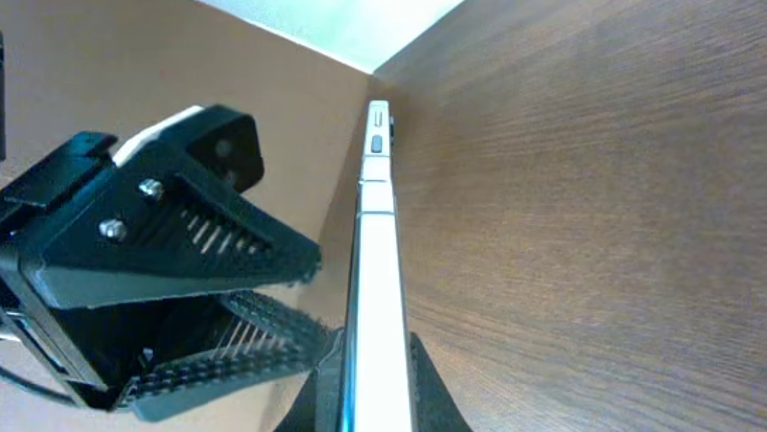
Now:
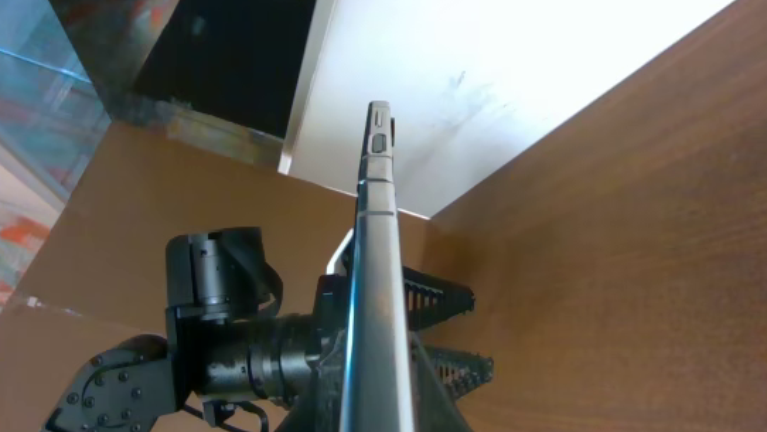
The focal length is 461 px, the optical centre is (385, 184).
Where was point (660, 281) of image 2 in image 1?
[640, 150]
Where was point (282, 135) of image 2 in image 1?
out of view
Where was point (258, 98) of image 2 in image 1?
out of view
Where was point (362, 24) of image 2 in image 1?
out of view
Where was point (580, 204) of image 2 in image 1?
[548, 45]
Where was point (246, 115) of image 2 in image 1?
out of view
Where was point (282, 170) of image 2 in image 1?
out of view
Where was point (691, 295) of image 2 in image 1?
[684, 173]
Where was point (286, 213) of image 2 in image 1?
[195, 48]
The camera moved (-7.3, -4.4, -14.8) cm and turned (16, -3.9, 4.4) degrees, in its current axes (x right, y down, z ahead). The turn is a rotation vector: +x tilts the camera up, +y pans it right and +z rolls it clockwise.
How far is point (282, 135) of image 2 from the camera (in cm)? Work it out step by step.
Same point in image 1: out of view, so can't triangulate
Depth ≈ 103.0 cm
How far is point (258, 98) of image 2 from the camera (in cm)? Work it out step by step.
Same point in image 1: out of view, so can't triangulate
Depth ≈ 91.7 cm
